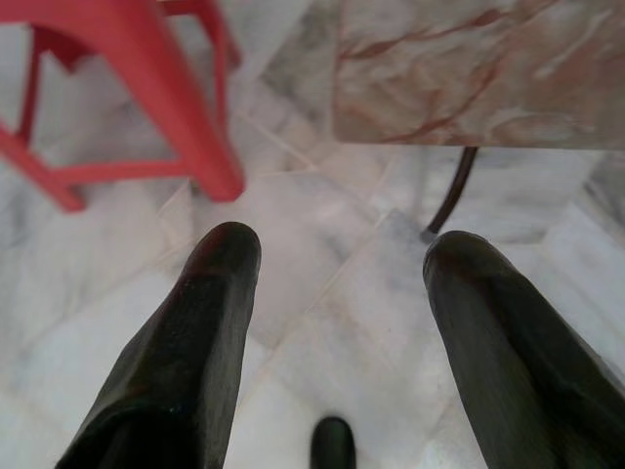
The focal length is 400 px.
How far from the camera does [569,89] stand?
1.291 feet

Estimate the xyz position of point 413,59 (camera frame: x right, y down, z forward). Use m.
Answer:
(0.091, -0.162, 0.360)

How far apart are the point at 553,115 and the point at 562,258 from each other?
381mm

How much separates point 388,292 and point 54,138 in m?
0.726

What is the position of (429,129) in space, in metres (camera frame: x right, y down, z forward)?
(0.135, -0.125, 0.463)

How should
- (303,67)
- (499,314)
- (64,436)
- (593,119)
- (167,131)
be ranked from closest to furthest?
(499,314), (593,119), (167,131), (64,436), (303,67)

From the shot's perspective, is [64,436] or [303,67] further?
[303,67]

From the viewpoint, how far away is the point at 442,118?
0.443 metres

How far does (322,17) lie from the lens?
2.789 feet

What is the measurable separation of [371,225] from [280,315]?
0.228m

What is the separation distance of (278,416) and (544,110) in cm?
56.1

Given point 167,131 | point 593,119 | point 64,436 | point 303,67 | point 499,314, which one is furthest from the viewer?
point 303,67

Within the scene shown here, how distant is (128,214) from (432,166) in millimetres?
577

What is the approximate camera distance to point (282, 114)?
791mm

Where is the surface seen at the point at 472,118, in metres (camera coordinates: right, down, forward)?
(0.177, -0.132, 0.442)

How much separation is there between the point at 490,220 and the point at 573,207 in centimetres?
17.2

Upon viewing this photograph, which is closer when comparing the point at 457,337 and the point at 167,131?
the point at 457,337

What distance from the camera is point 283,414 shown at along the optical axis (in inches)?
24.74

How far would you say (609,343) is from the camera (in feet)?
2.185

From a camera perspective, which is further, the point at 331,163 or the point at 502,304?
the point at 331,163

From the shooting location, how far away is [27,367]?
650 mm

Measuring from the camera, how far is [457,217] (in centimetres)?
73.0

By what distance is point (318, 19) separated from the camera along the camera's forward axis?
849 mm
